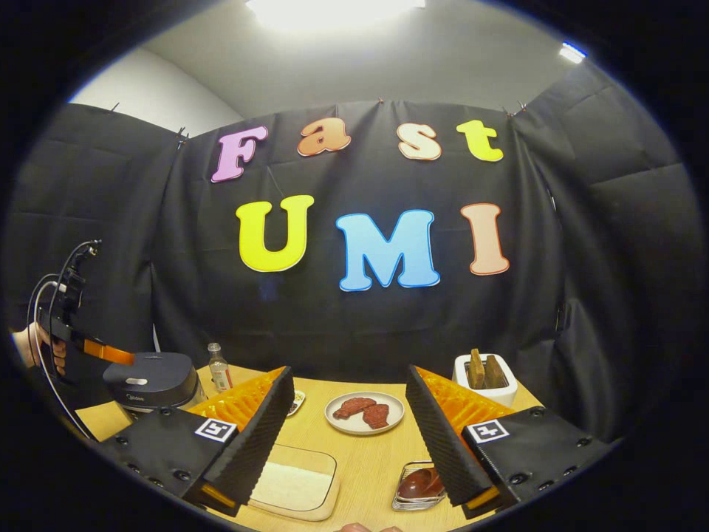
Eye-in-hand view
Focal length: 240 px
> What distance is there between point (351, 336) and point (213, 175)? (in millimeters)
958
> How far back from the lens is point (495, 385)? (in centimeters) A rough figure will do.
33
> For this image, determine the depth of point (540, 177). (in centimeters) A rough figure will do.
72
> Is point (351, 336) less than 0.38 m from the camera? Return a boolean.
false
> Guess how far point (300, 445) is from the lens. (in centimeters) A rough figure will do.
36
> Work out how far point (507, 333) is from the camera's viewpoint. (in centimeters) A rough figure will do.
73
